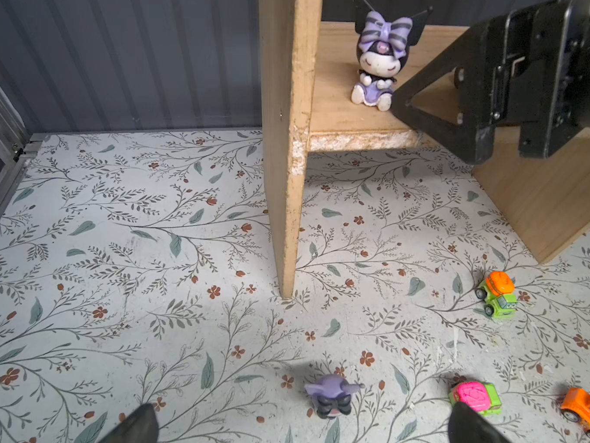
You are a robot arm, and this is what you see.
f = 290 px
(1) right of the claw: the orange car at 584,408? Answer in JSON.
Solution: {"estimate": true}
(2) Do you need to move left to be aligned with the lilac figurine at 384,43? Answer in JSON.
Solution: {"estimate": false}
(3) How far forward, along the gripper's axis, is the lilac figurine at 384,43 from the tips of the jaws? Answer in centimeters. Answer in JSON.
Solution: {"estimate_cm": 16.9}
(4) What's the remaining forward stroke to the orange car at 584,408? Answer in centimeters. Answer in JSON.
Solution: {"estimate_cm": 13.5}
